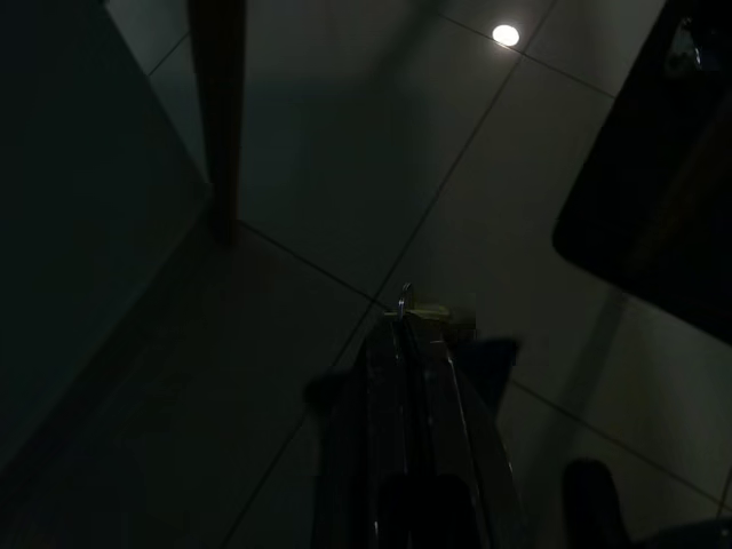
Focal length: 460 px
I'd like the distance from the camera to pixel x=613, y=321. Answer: Somewhere near 0.732 m.
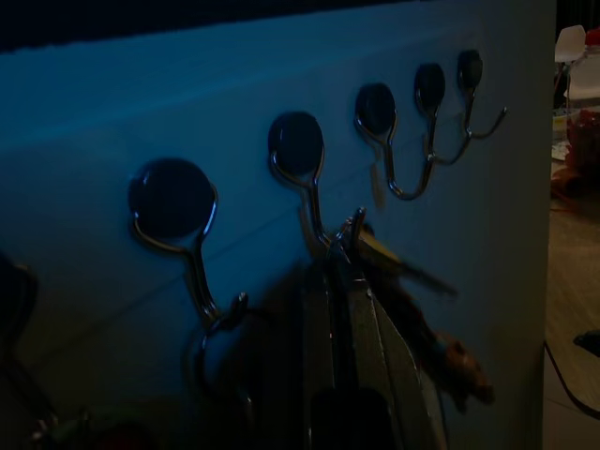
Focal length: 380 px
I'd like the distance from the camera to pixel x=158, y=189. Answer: Somewhere near 0.082 m.
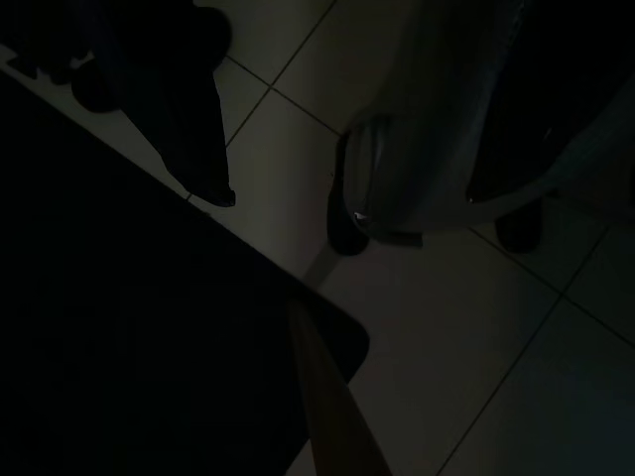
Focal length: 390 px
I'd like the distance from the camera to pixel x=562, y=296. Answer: Somewhere near 0.630 m.
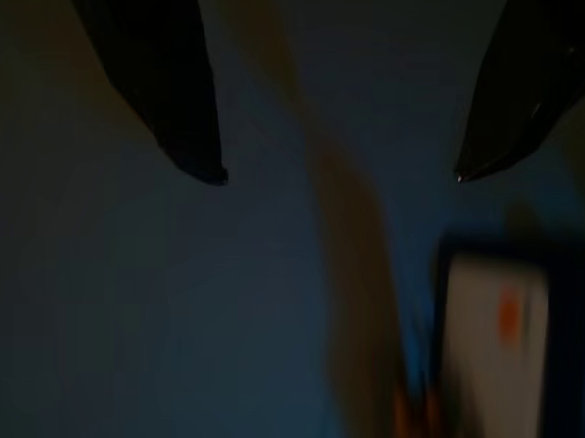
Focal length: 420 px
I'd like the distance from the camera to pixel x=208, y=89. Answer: Somewhere near 0.090 m.
